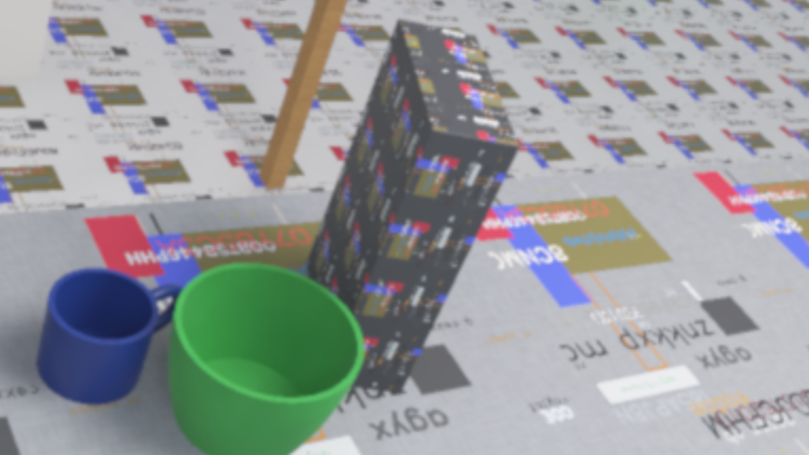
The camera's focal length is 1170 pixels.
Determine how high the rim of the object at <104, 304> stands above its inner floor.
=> 56 millimeters.
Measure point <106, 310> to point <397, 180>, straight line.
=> 224 millimeters.
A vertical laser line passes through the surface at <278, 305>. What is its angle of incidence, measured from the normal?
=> 82 deg.
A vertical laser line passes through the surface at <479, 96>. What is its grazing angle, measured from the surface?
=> 90 deg.
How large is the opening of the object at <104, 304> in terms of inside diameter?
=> 64 millimeters.
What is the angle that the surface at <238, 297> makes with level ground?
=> 83 deg.
